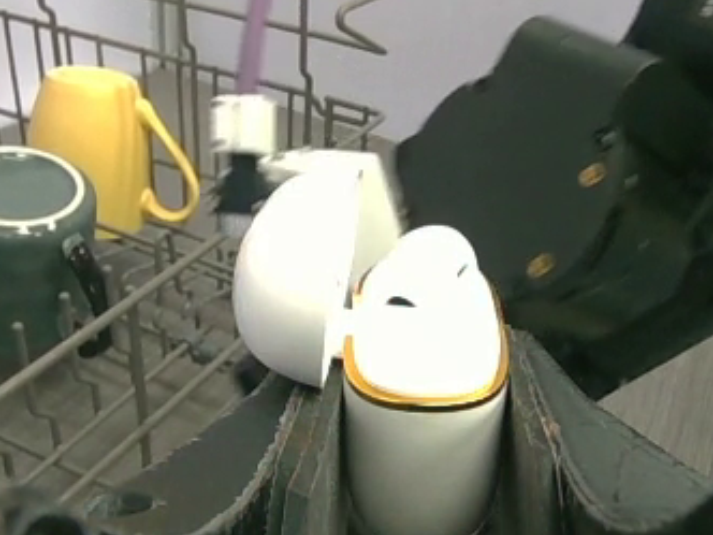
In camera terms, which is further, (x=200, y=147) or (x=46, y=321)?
(x=200, y=147)

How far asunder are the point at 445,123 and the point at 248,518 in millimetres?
138

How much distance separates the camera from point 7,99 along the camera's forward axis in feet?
2.732

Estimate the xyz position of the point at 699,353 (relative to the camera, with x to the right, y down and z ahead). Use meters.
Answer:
(0.255, 0.064, 0.607)

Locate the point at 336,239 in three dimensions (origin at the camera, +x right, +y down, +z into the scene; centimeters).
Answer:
(-0.2, -0.4, 10.9)

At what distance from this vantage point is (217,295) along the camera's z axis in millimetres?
605

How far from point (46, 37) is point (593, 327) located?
2.570 feet

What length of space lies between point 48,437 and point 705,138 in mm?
413

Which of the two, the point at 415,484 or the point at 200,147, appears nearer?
the point at 415,484

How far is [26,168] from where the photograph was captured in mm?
482

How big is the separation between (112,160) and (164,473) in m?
0.506

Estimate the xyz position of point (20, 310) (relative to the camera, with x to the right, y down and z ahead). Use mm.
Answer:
(-178, 23, 469)

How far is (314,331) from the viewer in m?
0.105

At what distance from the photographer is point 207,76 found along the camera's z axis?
0.985 meters

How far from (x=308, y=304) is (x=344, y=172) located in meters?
0.025

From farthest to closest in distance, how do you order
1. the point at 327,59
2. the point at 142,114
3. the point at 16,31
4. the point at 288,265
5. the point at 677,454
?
1. the point at 327,59
2. the point at 16,31
3. the point at 142,114
4. the point at 677,454
5. the point at 288,265

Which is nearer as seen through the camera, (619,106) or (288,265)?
(288,265)

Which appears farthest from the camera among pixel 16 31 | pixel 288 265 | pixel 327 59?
pixel 327 59

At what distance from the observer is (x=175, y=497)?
3.03 inches

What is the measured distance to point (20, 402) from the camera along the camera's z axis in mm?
515

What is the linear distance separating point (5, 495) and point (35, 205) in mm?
453

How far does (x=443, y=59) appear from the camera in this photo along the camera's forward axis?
852 mm

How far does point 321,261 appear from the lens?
0.106 meters
